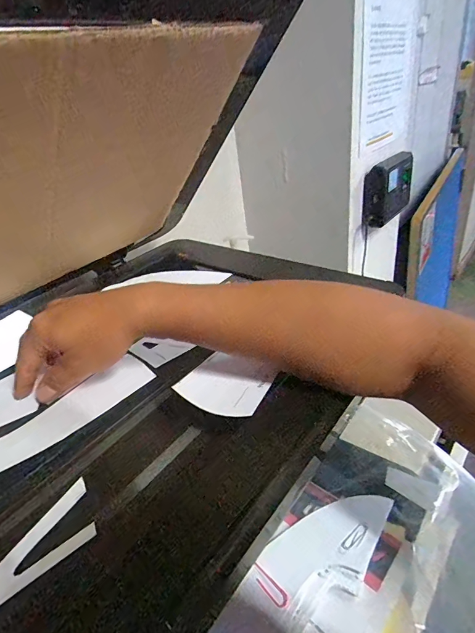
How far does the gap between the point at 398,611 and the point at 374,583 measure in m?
0.02

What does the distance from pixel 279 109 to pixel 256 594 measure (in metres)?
0.71

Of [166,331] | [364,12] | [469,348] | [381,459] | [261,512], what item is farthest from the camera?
[364,12]

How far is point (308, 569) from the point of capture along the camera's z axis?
312 mm

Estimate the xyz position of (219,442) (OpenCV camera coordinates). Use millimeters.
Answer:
(-15, 110, 323)

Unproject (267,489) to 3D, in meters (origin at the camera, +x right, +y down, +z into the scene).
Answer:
(0.026, 0.152, 0.322)

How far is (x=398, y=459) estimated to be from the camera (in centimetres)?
38.8

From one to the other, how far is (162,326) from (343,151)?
0.54 metres

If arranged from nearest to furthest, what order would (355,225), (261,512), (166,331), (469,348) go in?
1. (469,348)
2. (166,331)
3. (261,512)
4. (355,225)

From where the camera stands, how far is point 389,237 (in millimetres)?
905

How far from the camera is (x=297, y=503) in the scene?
1.201 feet

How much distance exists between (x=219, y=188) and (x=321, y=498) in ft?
2.12

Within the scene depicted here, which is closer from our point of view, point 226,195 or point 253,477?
point 253,477

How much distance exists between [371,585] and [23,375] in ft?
1.09

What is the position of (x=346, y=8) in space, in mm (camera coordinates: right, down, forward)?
(160, -453, 541)

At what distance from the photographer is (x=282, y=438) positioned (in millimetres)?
323

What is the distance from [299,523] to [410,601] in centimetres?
10.1

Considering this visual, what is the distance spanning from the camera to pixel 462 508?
13.82 inches

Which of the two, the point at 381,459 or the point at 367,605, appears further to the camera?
the point at 381,459

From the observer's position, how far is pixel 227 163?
781 millimetres

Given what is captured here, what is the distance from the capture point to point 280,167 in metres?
0.73

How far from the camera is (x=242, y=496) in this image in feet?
1.05
